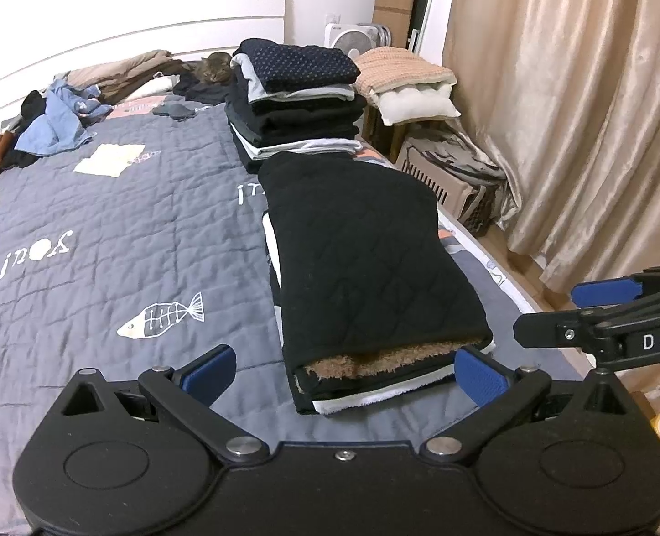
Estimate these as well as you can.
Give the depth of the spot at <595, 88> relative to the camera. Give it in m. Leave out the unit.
0.67
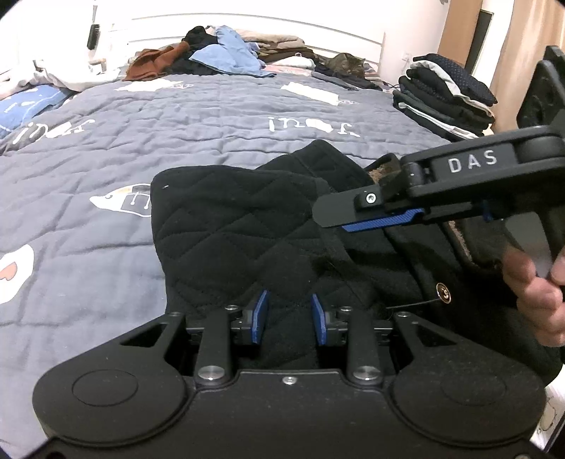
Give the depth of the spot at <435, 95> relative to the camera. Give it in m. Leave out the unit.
0.73
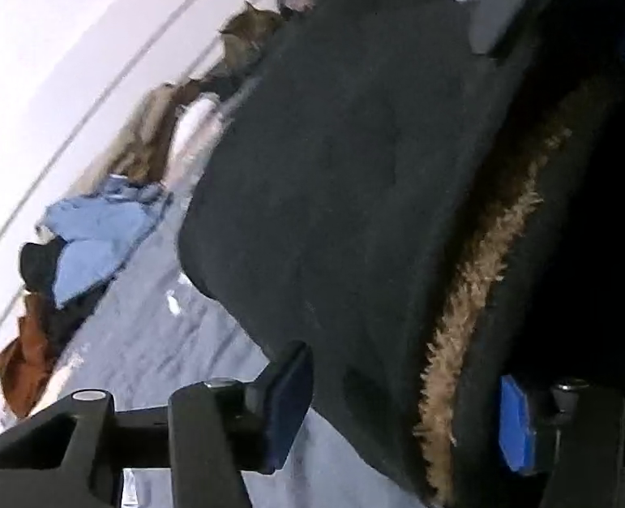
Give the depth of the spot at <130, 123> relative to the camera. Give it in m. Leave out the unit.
1.69
